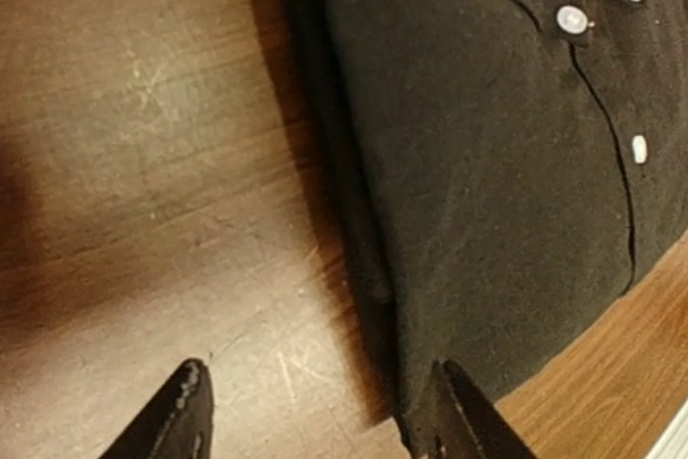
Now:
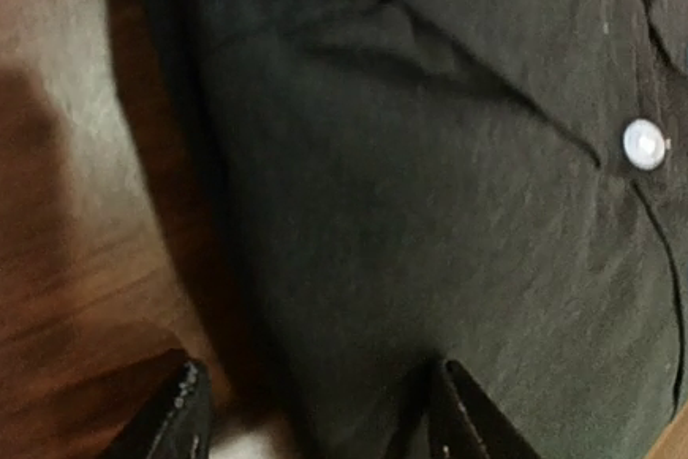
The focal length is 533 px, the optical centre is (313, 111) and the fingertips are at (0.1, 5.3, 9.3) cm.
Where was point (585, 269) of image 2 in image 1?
[537, 98]
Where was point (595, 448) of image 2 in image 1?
[559, 262]
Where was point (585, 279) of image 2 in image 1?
[537, 106]
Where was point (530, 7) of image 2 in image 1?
out of view
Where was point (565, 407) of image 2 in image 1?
[532, 218]
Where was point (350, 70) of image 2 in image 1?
out of view
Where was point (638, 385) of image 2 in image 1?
[591, 219]
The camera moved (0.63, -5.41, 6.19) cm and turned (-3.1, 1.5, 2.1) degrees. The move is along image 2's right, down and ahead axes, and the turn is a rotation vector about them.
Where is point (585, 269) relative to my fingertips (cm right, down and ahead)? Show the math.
Match in image 1: (537, 98)
Lens distortion: too large to triangulate
Estimated depth ≈ 11.4 cm
Right of the camera ≈ 6.6 cm
Down from the camera ≈ 3.9 cm
Offset = (right, down, depth) - fingertips = (6.6, 3.9, 11.4) - (0.1, 5.3, 9.3) = (6.5, -1.4, 2.1) cm
Between the fingers? no
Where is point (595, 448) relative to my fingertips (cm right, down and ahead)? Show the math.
Match in image 1: (559, 262)
Lens distortion: too large to triangulate
Estimated depth ≈ 11.7 cm
Right of the camera ≈ 8.1 cm
Down from the camera ≈ 9.7 cm
Offset = (right, down, depth) - fingertips = (8.1, 9.7, 11.7) - (0.1, 5.3, 9.3) = (8.0, 4.4, 2.4) cm
Between the fingers? no
